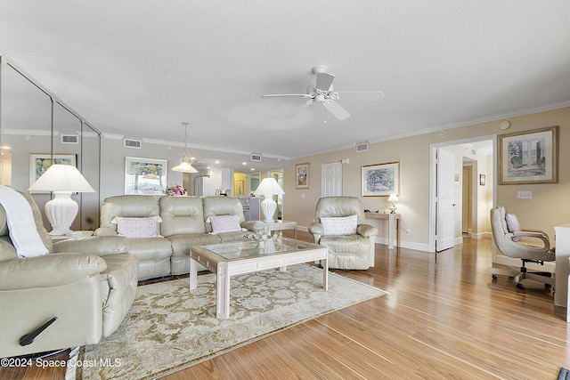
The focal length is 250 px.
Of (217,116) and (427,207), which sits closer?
(217,116)

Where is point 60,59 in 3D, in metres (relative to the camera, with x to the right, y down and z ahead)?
(-2.17, -1.26, 2.43)

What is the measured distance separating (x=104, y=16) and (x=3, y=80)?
1555 millimetres

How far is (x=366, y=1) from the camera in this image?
169 centimetres

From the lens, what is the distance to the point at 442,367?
1529mm

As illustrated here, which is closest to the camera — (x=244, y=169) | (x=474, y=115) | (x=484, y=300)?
(x=484, y=300)

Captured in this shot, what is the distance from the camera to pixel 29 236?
163 cm

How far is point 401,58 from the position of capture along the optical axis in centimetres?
238

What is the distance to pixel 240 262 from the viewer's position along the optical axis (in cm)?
215

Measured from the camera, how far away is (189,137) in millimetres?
5676

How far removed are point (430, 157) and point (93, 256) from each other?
5.30 metres

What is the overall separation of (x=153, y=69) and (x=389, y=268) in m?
3.94

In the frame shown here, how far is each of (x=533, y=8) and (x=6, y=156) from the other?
188 inches

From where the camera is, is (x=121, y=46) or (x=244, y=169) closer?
(x=121, y=46)

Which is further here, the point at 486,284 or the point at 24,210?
the point at 486,284

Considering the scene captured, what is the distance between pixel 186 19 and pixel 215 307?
2.36 m

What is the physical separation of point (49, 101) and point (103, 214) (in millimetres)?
1656

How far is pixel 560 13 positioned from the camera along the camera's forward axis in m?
1.79

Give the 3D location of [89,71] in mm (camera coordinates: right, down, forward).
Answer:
(-2074, -1257, 2672)

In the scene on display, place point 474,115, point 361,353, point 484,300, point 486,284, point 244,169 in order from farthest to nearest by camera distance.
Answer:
point 244,169 > point 474,115 > point 486,284 > point 484,300 > point 361,353

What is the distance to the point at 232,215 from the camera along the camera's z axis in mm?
3953

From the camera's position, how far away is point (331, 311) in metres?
2.24

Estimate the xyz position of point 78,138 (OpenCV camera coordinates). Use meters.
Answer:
(-3.59, -0.90, 4.38)
